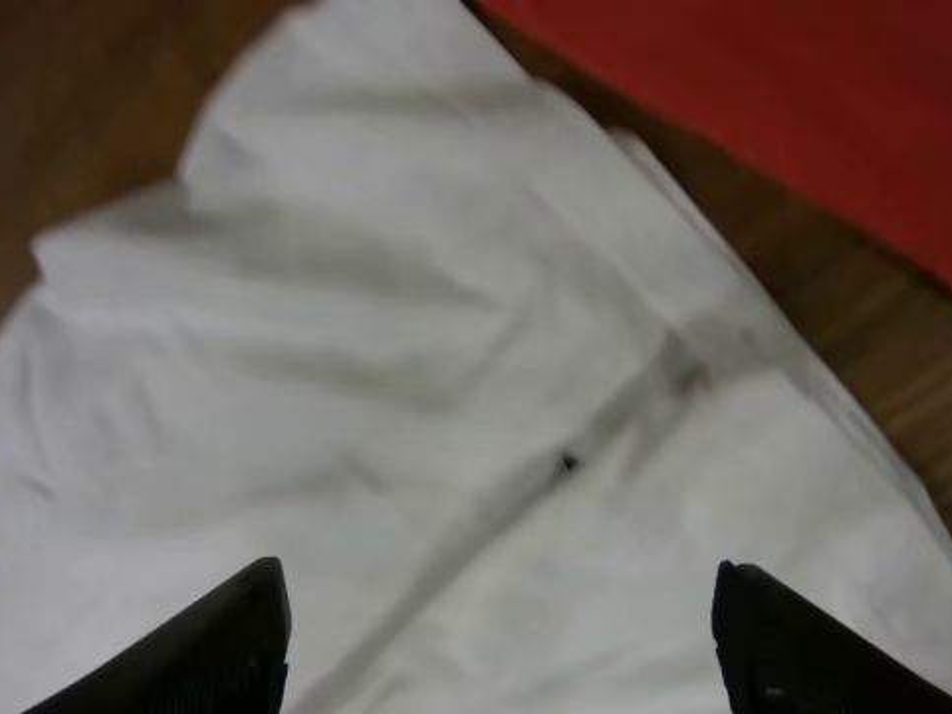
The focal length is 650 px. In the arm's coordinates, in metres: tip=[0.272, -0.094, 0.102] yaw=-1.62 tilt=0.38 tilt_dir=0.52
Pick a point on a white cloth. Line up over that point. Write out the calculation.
White cloth: at (423, 298)
Spot straight below the gripper: (590, 426)
Error right in the image ≈ -0.056 m
Error up in the image ≈ 0.039 m
Image right, in the arm's axes = (cos(yaw), sin(yaw)) = (cos(-1.62), sin(-1.62)) = (-0.049, -0.999)
Image up, in the arm's axes = (-sin(yaw), cos(yaw)) = (0.999, -0.049)
Move = error right × image right + error up × image up = -0.056 × (-0.049, -0.999) + 0.039 × (0.999, -0.049) = (0.042, 0.054) m
New position = tip + move = (0.272, -0.094) + (0.042, 0.054) = (0.314, -0.040) m
Distance to move = √(0.042² + 0.054²) = 0.068 m
Lined up to begin with (within 0.02 m)? 0.068 ≥ 0.02, so no
